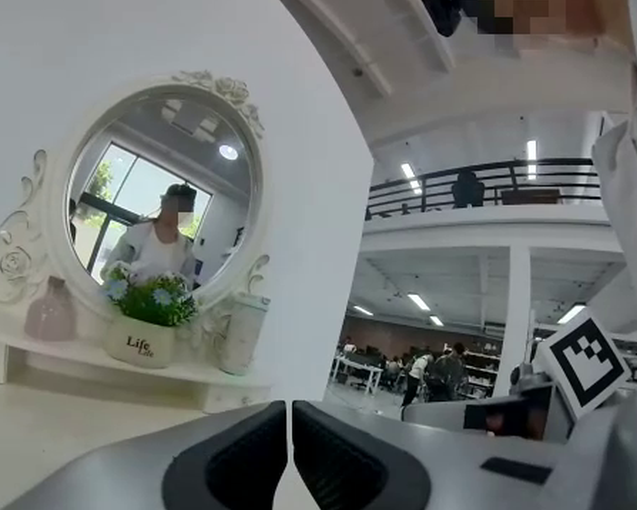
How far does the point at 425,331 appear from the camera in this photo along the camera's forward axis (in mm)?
4969

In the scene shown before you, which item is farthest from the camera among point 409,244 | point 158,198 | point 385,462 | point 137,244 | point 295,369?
point 409,244

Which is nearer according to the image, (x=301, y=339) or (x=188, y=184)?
(x=188, y=184)

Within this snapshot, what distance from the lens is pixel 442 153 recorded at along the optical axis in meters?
4.282

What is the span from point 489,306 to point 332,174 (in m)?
4.900

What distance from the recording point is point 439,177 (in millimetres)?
3330

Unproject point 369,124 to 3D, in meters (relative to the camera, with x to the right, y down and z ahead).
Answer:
(1.116, -2.787, 4.398)

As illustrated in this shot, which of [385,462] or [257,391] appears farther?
[257,391]

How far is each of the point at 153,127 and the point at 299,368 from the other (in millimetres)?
865

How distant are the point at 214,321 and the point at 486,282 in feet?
13.750

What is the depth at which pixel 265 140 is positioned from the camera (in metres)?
0.627

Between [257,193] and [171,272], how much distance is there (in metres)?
0.349

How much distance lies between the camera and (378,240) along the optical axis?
10.082 feet

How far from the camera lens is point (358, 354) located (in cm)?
475.9

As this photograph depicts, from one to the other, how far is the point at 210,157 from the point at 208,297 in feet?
1.232

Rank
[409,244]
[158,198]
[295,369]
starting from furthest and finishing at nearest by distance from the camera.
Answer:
1. [409,244]
2. [295,369]
3. [158,198]

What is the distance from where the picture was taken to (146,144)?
405 mm

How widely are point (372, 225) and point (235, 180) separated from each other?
278.8cm

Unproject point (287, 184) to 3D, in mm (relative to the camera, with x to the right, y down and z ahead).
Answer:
(-98, -231, 694)

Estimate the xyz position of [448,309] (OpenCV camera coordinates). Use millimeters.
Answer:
(3034, 1162, 4577)

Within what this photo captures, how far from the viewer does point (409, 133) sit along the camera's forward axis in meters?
3.954

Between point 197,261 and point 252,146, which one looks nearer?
point 197,261

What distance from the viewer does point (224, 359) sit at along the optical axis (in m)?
0.409
